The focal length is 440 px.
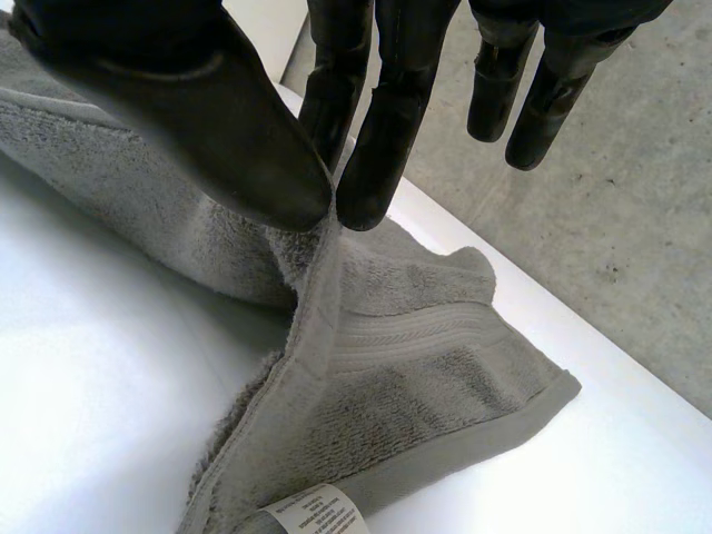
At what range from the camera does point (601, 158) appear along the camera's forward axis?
587mm

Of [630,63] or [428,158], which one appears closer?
[630,63]

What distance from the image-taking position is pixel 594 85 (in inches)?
23.19

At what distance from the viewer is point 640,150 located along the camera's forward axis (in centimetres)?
55.7

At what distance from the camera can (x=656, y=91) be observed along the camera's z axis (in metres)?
0.54

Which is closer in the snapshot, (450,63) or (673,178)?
(673,178)

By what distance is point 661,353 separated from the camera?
1.799 ft

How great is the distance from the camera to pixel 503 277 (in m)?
0.59

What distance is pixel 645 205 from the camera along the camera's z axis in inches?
21.85

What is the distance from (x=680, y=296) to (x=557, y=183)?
211 millimetres

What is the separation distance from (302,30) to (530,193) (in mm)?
625

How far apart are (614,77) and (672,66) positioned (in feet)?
0.20

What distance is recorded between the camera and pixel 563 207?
620 millimetres

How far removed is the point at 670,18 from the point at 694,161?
0.585ft

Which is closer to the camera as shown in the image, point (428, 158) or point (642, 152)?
point (642, 152)

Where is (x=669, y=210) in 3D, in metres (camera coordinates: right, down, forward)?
(0.394, -0.065, 0.539)

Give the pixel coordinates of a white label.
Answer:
[317,515]

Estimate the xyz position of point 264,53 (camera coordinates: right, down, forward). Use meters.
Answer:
(-0.187, -0.445, 0.927)
